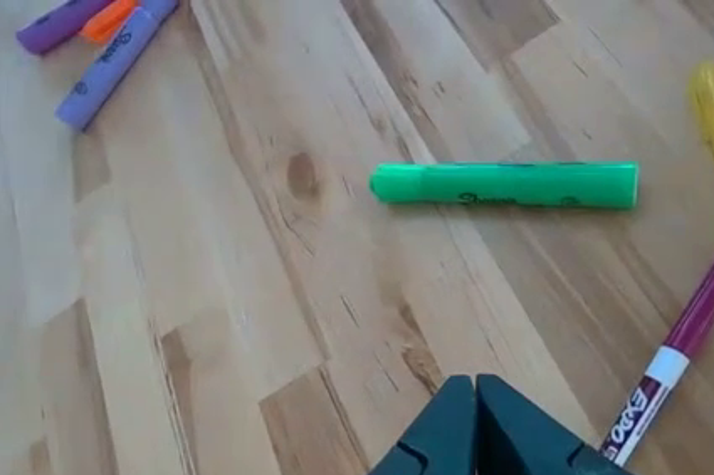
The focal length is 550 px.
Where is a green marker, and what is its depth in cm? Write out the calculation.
Location: (560, 185)
Edges: (370, 186), (637, 186)
Span in the image = 637 − 370 = 267 px
Real span ≈ 12.0 cm
Distance = focal length × real span ÷ span in the image = 550 × 12.0 ÷ 267 = 24.7 cm
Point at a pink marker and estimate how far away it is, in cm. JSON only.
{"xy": [694, 324], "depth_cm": 20.1}
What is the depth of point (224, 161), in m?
0.32
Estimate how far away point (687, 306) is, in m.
0.21
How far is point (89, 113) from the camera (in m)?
0.37
